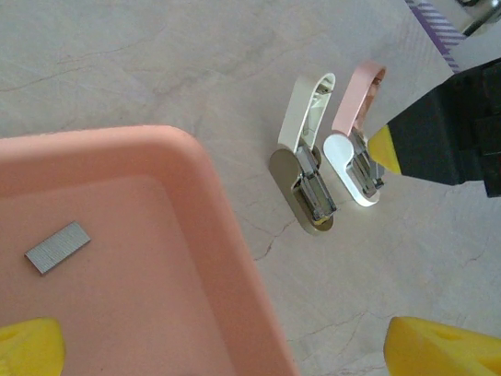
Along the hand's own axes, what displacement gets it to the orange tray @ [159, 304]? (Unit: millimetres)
Left: 32 millimetres; down: 58 millimetres; forward: 76 millimetres.

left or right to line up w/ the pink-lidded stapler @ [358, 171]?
Right.

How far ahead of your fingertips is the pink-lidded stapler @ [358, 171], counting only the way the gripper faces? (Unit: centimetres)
20.0 centimetres.

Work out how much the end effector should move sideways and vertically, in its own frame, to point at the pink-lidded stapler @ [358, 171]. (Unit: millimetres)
Right: 109 millimetres; down: 33 millimetres.

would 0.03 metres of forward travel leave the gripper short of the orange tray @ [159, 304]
Yes.

